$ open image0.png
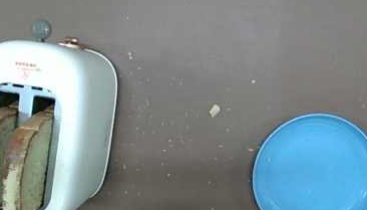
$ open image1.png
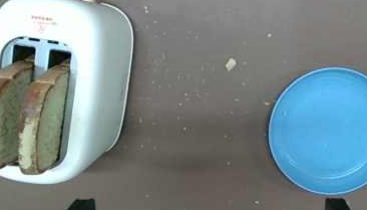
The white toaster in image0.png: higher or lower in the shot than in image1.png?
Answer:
Lower.
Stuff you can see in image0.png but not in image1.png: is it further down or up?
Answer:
Up.
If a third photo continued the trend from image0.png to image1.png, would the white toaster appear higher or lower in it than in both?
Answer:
Higher.
